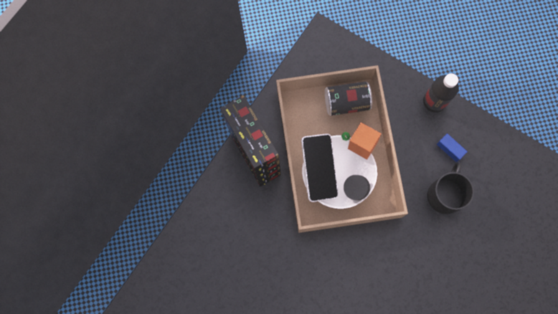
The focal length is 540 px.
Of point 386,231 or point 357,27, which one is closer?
point 386,231

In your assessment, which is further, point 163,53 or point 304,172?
point 163,53

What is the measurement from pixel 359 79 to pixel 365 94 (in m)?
0.092

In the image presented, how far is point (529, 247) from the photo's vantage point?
1318mm

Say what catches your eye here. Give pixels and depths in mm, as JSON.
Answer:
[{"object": "mug", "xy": [451, 192], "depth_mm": 1351}, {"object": "phone", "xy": [319, 167], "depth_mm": 1312}, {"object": "can", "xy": [348, 98], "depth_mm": 1341}, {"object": "cylinder", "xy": [356, 187], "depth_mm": 1303}]

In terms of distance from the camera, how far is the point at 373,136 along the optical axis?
1294 mm

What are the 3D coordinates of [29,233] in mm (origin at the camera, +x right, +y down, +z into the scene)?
(-657, 201, 1417)

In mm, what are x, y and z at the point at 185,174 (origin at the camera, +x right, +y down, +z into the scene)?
(-352, 65, 2033)

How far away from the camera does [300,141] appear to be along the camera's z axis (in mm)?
1393

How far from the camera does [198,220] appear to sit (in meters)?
1.354

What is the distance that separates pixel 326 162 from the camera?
131.7cm

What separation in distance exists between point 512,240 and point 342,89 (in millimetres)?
559

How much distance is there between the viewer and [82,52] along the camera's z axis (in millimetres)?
1167

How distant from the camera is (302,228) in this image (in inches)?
49.92

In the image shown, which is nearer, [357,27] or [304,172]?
[304,172]

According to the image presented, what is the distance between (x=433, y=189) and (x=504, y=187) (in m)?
0.203

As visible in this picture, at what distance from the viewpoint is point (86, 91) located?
1270 millimetres

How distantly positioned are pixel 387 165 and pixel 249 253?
16.29 inches
